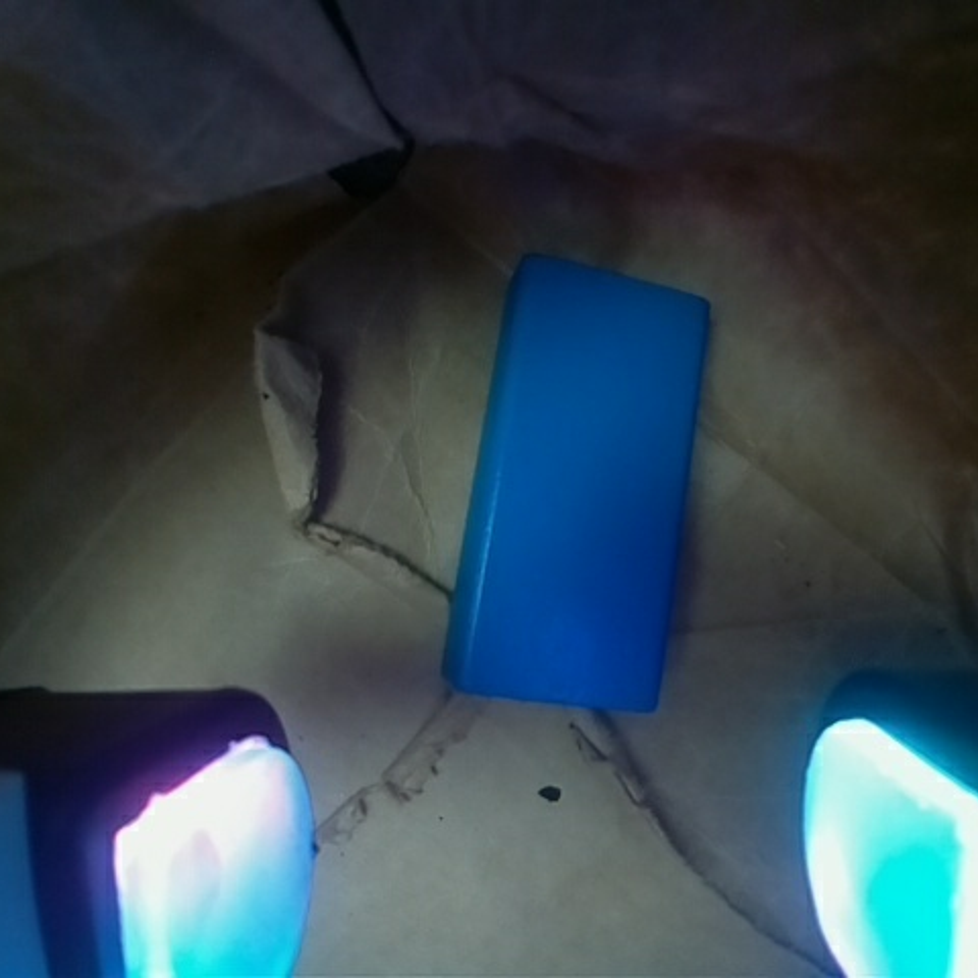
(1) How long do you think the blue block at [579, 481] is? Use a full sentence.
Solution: At full length, the blue block at [579, 481] measures close to 2.4 inches.
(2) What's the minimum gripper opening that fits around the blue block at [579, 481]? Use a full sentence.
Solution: The estimated width of the blue block at [579, 481] is 1.2 inches.
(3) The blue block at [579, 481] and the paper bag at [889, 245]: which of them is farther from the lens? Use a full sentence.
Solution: Of the pair the blue block at [579, 481] and the paper bag at [889, 245], the one farther out is the paper bag.
